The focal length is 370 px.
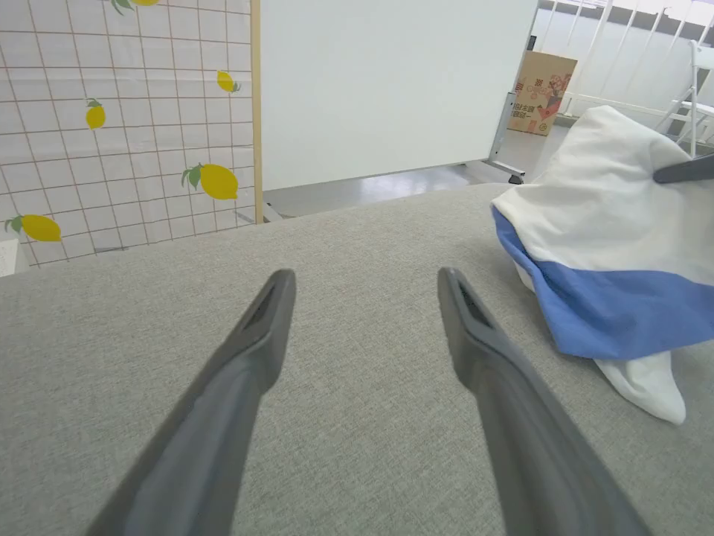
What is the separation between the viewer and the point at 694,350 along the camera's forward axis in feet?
0.935

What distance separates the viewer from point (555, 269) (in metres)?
0.283

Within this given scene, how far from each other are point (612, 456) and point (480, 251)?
0.205 m

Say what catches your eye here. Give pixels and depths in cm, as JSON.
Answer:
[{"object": "shirt", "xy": [620, 216], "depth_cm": 27.8}]

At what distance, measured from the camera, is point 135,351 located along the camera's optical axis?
21.2 cm

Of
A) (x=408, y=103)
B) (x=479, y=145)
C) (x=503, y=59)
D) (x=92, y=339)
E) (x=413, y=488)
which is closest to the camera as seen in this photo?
(x=413, y=488)

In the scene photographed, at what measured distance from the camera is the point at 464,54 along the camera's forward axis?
1213 mm

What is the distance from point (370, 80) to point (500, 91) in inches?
26.00

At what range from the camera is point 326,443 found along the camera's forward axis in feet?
0.594

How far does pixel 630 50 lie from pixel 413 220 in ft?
11.101

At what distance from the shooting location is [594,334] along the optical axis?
25.4 centimetres

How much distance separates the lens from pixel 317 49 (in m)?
0.922

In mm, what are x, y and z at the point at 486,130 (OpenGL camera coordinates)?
(543, 579, -1502)

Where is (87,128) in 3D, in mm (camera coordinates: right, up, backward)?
(-475, 246, -611)

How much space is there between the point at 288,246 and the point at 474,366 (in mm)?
271

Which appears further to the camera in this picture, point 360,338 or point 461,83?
point 461,83

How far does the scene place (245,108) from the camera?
0.747 m

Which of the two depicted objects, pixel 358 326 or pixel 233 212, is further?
pixel 233 212
